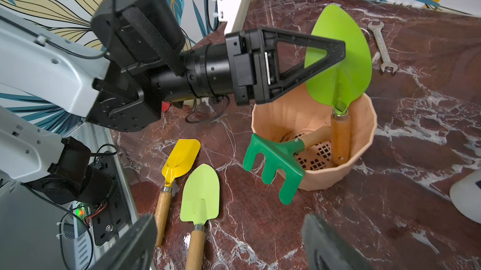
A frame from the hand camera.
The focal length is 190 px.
Distance from the claw tips to the yellow scoop at (179, 164) is estimated at 29.9 cm.
The Euclidean distance from the gripper fingertips to the lime-green spade at (202, 187) is 27.4 cm.
